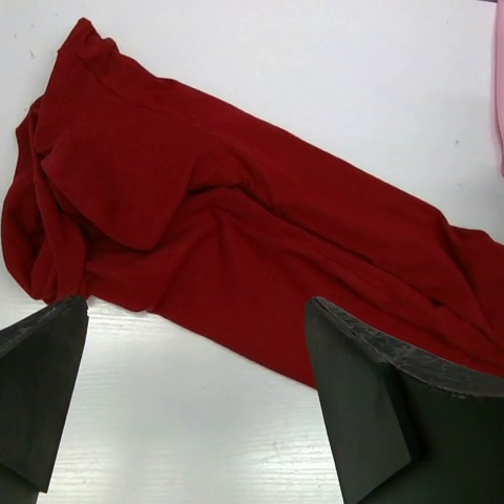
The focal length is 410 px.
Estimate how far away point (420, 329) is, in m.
0.40
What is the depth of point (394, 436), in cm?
7.8
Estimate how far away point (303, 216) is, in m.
0.40
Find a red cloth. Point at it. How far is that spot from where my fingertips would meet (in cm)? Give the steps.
Where the fingertips would meet: at (195, 302), depth ≈ 14.9 cm
Red cloth: at (159, 200), depth ≈ 36.6 cm
Ahead = object depth − fingertip depth = 36.6 − 14.9 = 21.7 cm
Right of the fingertips ≈ -4.1 cm
Down from the fingertips ≈ -6.8 cm
Straight-line distance = √(ahead² + right² + down²) = √(21.7² + (-4.1)² + (-6.8)²) = 23.1 cm
